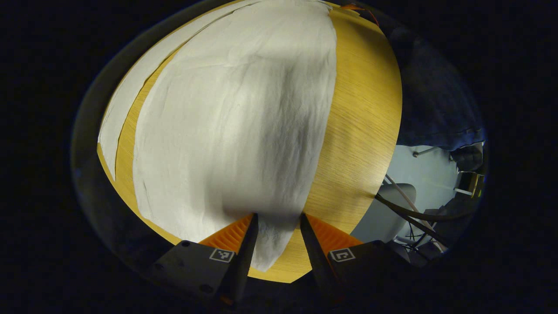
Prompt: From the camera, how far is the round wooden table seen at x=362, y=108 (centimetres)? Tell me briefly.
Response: It's roughly 11.9 centimetres from the lens.

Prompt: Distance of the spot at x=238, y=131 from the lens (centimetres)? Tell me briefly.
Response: Approximately 12.1 centimetres.

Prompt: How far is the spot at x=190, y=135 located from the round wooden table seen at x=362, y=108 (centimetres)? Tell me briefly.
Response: Looks like 18.4 centimetres.

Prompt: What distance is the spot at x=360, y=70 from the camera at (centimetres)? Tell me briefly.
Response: It's roughly 11.0 centimetres from the lens.

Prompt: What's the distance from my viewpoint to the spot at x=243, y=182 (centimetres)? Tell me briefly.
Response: About 12.8 centimetres.

